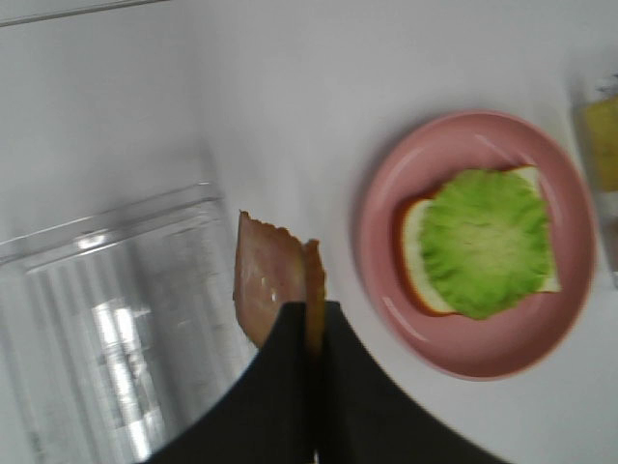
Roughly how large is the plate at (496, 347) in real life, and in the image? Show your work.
Real size ≈ 20.1 cm
Opposite edges: (391, 154), (568, 331)
Size in the image = sqrt((568 - 391)^2 + (331 - 154)^2) = 250 px
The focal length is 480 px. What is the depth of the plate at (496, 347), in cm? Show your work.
Distance from the camera = focal length * real size / size in the image = 480 * 20.1 / 250 = 38.6 cm
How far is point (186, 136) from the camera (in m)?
0.344
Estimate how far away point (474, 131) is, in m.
0.390
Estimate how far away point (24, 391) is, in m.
0.303
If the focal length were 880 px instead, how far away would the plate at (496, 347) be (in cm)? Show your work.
Distance from the camera = focal length * real size / size in the image = 880 * 20.1 / 250 = 70.8 cm
